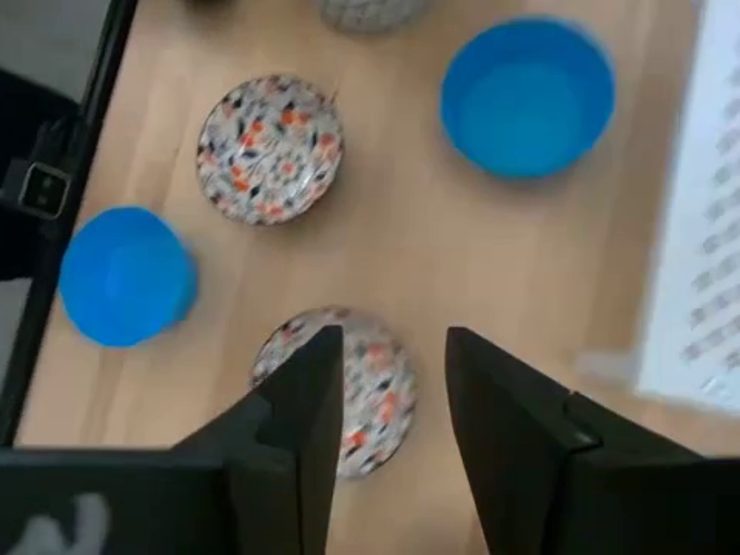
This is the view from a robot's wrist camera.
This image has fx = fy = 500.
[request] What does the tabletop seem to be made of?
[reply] Light-coloured wood
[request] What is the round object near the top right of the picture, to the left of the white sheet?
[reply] It is a plain blue bowl.
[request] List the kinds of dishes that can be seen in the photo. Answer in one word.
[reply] Bowls
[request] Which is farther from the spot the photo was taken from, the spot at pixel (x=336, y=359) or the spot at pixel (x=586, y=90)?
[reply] spot at pixel (x=586, y=90)
